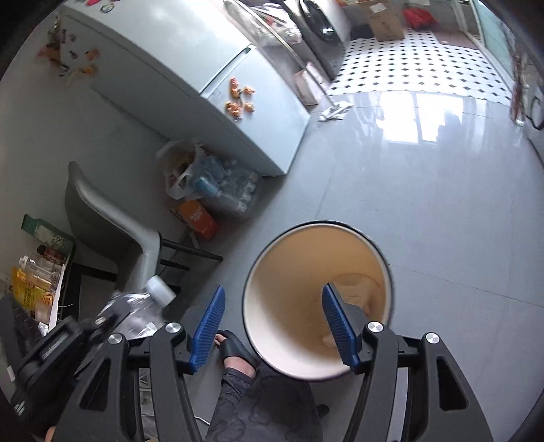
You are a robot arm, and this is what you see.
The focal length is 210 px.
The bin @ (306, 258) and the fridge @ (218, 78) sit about 73.5 centimetres from each other.
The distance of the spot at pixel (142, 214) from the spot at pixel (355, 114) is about 128.2 centimetres.
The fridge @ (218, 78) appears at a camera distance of 62.0 centimetres.
